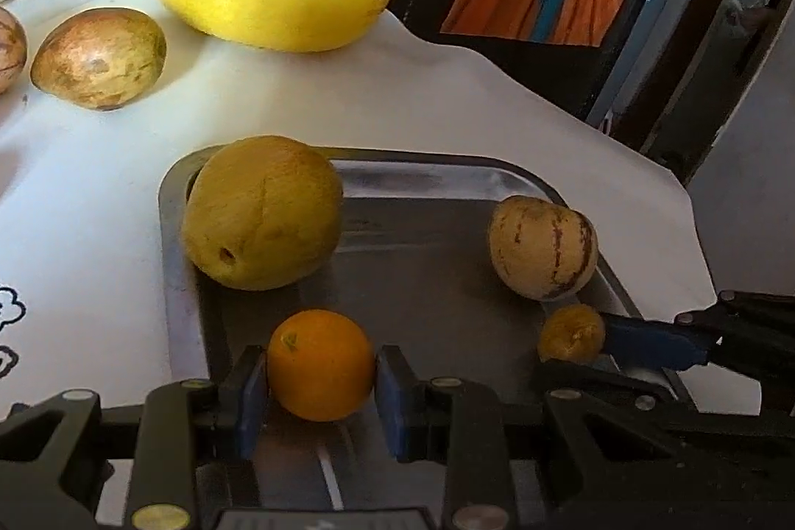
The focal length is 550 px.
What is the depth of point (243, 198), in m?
0.17
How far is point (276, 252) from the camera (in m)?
0.17
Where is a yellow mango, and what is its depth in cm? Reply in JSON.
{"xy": [263, 213], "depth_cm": 16.9}
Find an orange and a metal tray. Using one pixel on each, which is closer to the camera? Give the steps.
Orange: at (320, 364), depth ≈ 14.5 cm
Metal tray: at (434, 190), depth ≈ 27.3 cm
Compare the depths: 14.5 < 27.3
Closer to the camera: orange
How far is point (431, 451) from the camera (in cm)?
10.5
